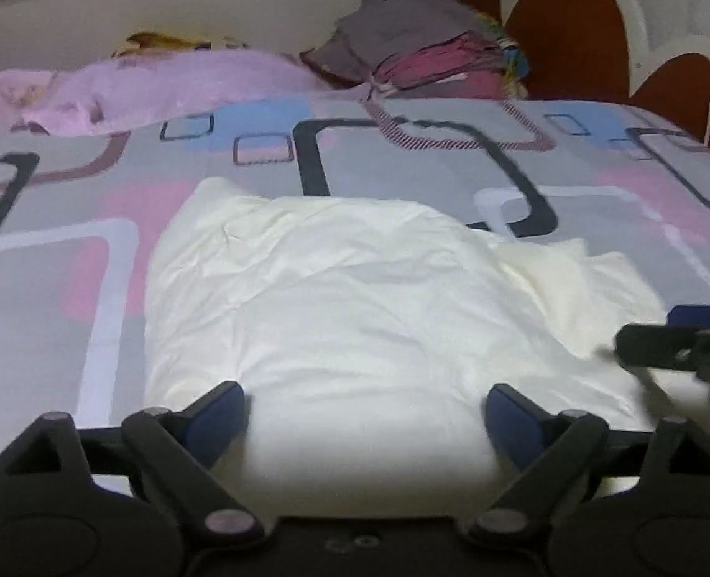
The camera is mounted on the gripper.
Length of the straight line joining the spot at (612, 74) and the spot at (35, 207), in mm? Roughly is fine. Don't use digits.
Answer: one thousand four hundred twenty-four millimetres
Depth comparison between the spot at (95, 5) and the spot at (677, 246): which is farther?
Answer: the spot at (95, 5)
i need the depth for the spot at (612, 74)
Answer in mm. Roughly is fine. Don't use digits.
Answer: one thousand one hundred fourteen millimetres
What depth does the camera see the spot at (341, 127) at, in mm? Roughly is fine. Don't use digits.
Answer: five hundred thirty-five millimetres
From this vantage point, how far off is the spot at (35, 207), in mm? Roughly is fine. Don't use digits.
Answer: three hundred sixty-eight millimetres
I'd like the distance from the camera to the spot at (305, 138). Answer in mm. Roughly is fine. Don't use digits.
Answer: five hundred three millimetres
